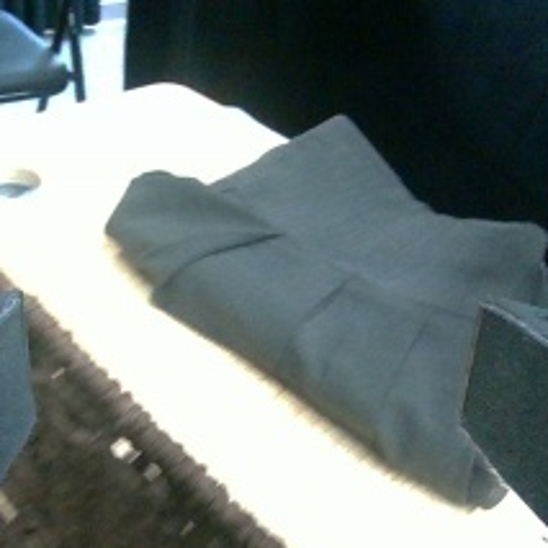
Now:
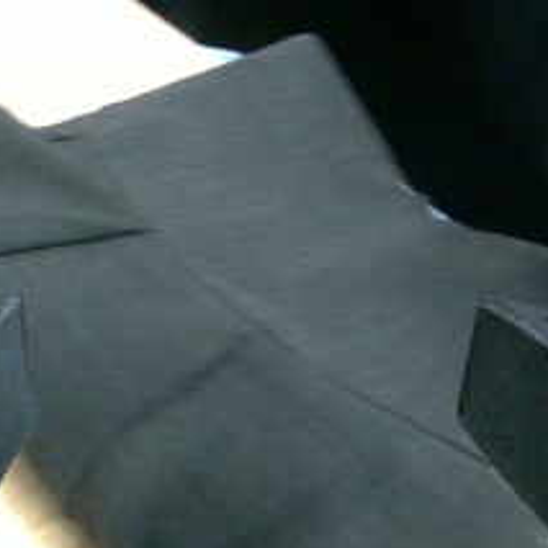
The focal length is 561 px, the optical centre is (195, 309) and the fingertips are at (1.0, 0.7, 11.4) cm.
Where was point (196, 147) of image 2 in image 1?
[293, 188]
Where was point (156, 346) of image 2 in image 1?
[303, 287]
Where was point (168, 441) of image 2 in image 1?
[322, 328]
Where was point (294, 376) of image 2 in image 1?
[374, 295]
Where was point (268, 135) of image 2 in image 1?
[329, 177]
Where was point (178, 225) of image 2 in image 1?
[296, 230]
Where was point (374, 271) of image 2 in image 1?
[403, 246]
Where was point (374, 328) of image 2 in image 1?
[409, 273]
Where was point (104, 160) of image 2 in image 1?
[249, 200]
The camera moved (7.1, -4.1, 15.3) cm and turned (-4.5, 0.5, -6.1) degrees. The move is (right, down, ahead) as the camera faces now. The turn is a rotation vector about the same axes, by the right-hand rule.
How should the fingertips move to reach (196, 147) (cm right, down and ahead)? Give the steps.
Same point in image 1: (293, 188)
Lens distortion: small
With the camera's turn undone = (293, 188) rotated by (4.5, -0.5, 6.1) degrees = (305, 152)
Parallax in x = 305 - 196 = 109 px
Pixels from centre = 305 - 195 = 110 px
Depth = (focal length · move right - pixels from centre · move ahead) / parallax = (561 · 7.1 - 110 · 15.3) / 109 = (3983.1 - 1683) / 109 = 2300.1 / 109 = 21.1 cm
Right of the camera = (x - centre x) · depth / focal length = (196 - 195) · 21.1 / 561 = 0.0 cm
Down from the camera = (y - centre y) · depth / focal length = (147 - 309) · 21.1 / 561 = -6.1 cm
Offset = (right, down, depth) - fingertips = (0.0, -6.1, 21.1) - (1.0, 0.7, 11.4) = (-1.0, -6.8, 9.7) cm
If I closed now, would that point be between the fingertips? no
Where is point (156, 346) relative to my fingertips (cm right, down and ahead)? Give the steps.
Same point in image 1: (303, 287)
Lens distortion: small
With the camera's turn undone = (303, 287) rotated by (4.5, -0.5, 6.1) degrees = (303, 254)
Parallax in x = 303 - 156 = 147 px
Pixels from centre = 303 - 195 = 108 px
Depth = (focal length · move right - pixels from centre · move ahead) / parallax = (561 · 7.1 - 108 · 15.3) / 147 = (3983.1 - 1652.4) / 147 = 2330.7 / 147 = 15.9 cm
Right of the camera = (x - centre x) · depth / focal length = (156 - 195) · 15.9 / 561 = -1.1 cm
Down from the camera = (y - centre y) · depth / focal length = (346 - 309) · 15.9 / 561 = 1.0 cm
Offset = (right, down, depth) - fingertips = (-1.1, 1.0, 15.9) - (1.0, 0.7, 11.4) = (-2.1, 0.3, 4.5) cm
If I closed now, would that point be between the fingertips? no
